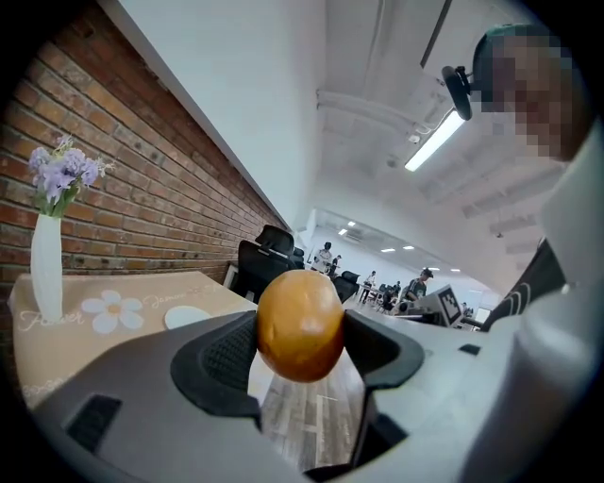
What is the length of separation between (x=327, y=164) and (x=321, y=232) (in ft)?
10.30

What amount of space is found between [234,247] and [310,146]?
1.70 metres

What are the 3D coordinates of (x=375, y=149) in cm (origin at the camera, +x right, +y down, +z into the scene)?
(128.8, -162.9, 209.7)

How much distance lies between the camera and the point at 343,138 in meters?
2.14

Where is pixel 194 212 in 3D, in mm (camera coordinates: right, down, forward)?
(-630, -172, 719)

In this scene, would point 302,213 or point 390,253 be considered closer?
point 302,213

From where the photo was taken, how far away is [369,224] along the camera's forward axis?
9.560ft

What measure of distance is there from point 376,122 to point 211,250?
223.9cm

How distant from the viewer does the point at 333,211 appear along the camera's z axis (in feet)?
9.84

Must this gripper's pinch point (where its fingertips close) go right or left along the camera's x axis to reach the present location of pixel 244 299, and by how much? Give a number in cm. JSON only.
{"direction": "left", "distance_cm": 29.7}

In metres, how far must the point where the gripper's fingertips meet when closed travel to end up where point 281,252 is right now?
1.04

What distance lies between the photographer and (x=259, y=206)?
146.1 cm

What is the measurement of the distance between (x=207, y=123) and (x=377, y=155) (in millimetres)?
2733

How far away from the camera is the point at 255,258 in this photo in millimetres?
1105

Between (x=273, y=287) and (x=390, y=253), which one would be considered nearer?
(x=273, y=287)

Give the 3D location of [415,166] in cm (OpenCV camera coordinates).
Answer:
(174.8, -116.0, 170.1)

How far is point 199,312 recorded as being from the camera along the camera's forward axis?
39.3 centimetres

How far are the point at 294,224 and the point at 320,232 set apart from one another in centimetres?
311.3

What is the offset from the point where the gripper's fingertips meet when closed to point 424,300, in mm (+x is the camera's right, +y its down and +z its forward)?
(197, 45, 77)

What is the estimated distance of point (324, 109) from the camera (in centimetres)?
143.9

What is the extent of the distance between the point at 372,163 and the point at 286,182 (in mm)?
2021

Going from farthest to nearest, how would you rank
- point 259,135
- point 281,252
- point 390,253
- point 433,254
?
1. point 390,253
2. point 433,254
3. point 281,252
4. point 259,135

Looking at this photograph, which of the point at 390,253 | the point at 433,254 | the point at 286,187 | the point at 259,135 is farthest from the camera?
the point at 390,253

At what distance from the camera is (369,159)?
2.42 m

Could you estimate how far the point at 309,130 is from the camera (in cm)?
152.5

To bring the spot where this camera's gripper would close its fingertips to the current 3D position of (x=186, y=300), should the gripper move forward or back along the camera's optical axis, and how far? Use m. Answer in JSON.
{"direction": "forward", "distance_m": 0.312}

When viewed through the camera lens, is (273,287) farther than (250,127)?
No
